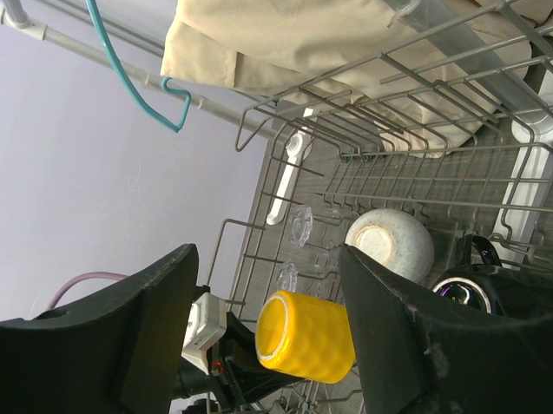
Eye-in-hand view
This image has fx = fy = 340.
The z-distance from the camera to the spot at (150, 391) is 9.3 centimetres.
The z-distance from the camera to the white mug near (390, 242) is 36.0 centimetres.
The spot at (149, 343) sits 9.2 centimetres from the camera.
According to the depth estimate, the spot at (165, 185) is 87.4 centimetres from the camera.
